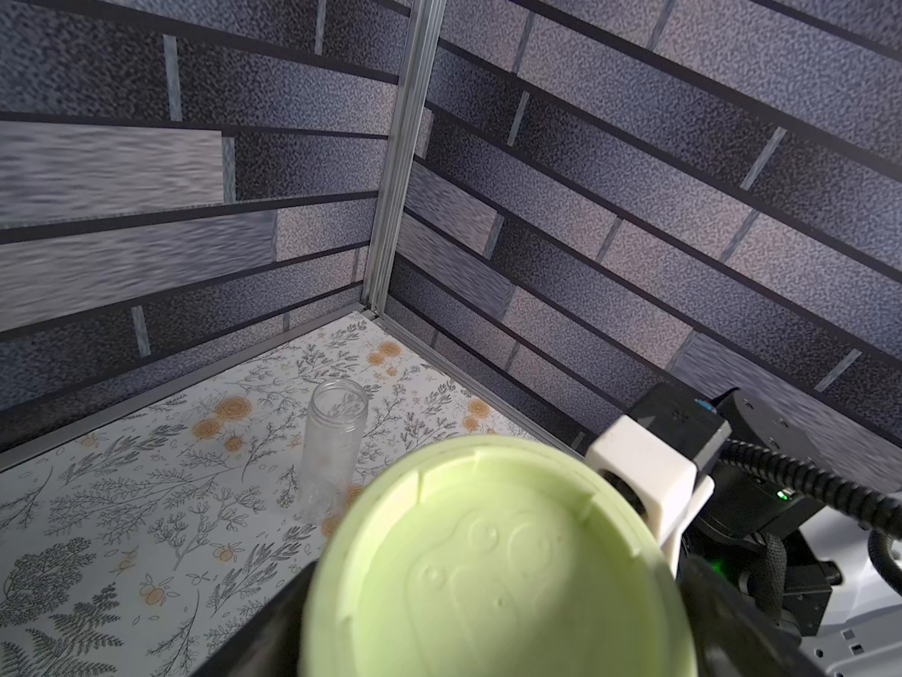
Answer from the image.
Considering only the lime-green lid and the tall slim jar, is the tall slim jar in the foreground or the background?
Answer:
the background
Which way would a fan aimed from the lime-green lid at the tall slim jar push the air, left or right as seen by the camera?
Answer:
left
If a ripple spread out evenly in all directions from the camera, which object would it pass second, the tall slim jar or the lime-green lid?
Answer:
the tall slim jar
